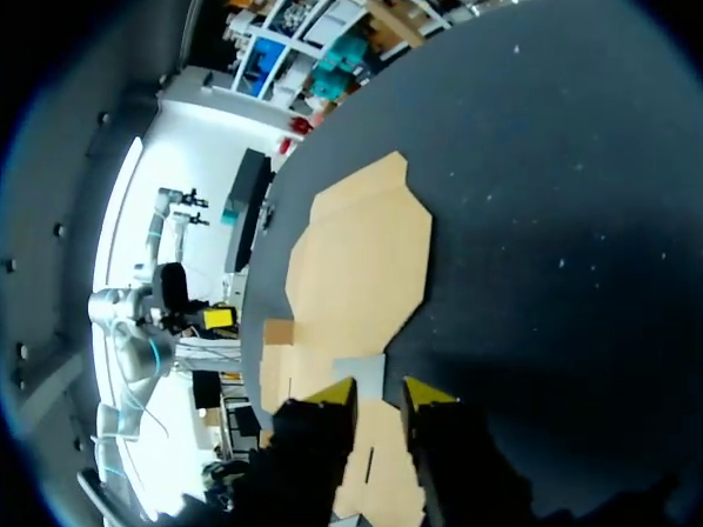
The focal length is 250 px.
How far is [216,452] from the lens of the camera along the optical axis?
203.7 centimetres

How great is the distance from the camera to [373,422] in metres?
0.169

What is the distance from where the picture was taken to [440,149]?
17.5cm

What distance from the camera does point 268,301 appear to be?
481mm

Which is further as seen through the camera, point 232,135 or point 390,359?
point 232,135

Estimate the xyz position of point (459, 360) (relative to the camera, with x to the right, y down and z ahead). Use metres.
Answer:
(0.062, 0.056, 0.125)

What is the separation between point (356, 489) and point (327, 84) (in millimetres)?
2763

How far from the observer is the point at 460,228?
0.478ft

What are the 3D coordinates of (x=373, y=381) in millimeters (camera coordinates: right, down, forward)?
(16, 94, 180)

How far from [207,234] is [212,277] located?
0.521 metres

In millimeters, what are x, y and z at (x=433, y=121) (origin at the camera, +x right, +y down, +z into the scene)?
(70, -131, 188)

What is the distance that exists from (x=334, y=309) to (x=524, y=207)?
0.650ft

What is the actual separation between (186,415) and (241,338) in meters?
3.069

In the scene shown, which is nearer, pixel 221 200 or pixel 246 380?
pixel 246 380

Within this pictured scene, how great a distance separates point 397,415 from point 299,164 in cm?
53.2

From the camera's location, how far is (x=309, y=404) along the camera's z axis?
0.074m

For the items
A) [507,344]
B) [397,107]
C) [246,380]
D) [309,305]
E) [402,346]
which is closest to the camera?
[507,344]

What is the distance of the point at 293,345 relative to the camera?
0.329 meters

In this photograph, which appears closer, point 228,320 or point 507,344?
point 507,344

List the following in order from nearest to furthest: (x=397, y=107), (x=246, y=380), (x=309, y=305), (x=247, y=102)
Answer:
(x=397, y=107)
(x=309, y=305)
(x=246, y=380)
(x=247, y=102)

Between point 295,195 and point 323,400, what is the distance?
455 mm

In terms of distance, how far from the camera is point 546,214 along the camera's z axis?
0.098 meters

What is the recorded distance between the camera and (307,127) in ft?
10.013
